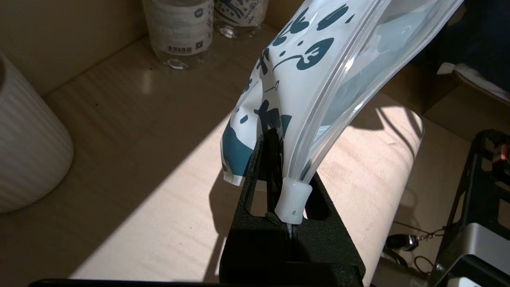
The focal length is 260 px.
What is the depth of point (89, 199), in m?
0.208
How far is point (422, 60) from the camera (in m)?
1.664
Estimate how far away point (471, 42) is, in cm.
105.5
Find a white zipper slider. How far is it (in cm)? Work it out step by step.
Location: (292, 199)
Edge pixels: (285, 222), (298, 181)
Size in pixels = √((298 − 285)² + (222 − 181)²) = 43 px
True size ≈ 1.4 cm
Distance from the camera = focal length × true size / size in pixels = 260 × 1.4 / 43 = 8.5 cm
